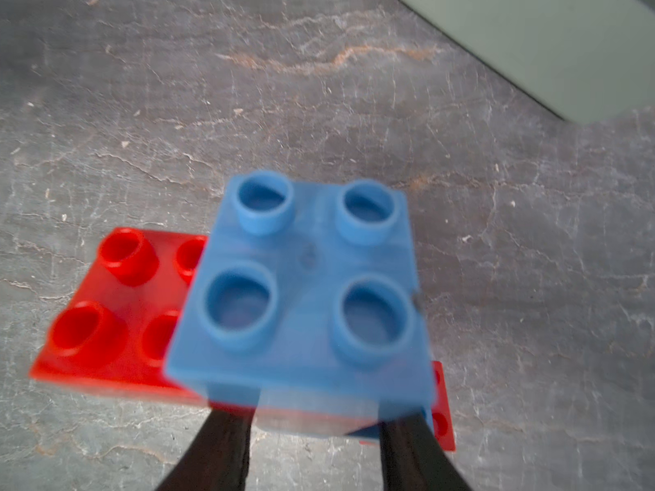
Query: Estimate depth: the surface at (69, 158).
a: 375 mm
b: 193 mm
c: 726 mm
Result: b
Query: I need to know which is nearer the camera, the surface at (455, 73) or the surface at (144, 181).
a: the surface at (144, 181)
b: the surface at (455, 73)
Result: a
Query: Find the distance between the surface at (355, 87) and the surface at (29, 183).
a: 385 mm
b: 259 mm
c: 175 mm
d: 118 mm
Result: b
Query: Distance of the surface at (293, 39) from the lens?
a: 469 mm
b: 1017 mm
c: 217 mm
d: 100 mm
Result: c
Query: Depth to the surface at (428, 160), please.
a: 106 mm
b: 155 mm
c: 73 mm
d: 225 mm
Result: d
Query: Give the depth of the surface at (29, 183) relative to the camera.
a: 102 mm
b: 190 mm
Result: b
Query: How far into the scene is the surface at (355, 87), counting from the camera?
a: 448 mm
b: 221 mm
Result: b
